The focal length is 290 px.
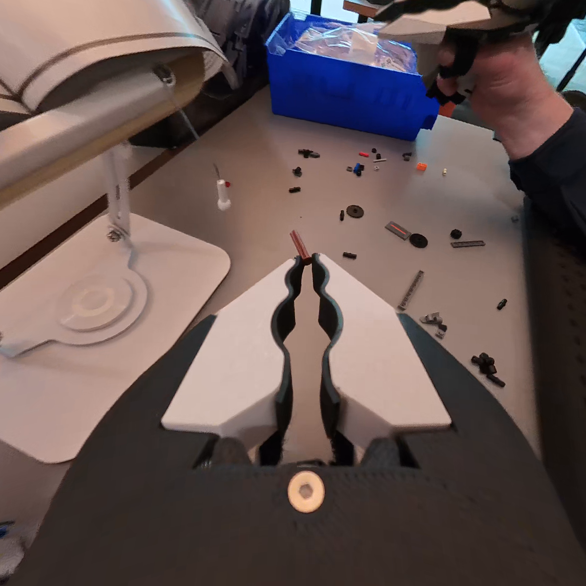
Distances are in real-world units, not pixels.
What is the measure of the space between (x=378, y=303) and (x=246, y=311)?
1.76 inches

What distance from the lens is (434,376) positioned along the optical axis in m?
0.072

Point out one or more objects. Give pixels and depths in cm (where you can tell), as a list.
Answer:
- open instruction booklet [72,30]: 13.6 cm
- white stand [118,302]: 27.9 cm
- blue bin [341,98]: 47.9 cm
- short dark red pin [297,246]

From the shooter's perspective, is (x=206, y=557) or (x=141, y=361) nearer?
(x=206, y=557)

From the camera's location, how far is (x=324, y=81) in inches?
18.25

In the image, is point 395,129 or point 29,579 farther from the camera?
point 395,129

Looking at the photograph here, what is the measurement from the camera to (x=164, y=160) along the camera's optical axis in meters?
0.426

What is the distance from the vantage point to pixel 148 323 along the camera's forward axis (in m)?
0.279

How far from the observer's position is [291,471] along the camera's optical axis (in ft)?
0.173

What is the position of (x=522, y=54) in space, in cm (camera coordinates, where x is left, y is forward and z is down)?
(-23.9, 28.8, -24.8)

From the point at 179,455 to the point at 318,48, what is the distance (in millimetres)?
566

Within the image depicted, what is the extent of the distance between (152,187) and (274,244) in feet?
0.601

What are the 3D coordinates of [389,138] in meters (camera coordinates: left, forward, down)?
(-0.177, 0.519, -0.282)

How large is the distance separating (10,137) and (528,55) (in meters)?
0.441

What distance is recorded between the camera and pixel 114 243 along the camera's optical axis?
32.5 cm

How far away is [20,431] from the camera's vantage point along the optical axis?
8.82 inches

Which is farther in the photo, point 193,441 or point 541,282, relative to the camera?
point 541,282

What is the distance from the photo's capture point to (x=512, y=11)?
25.6 centimetres
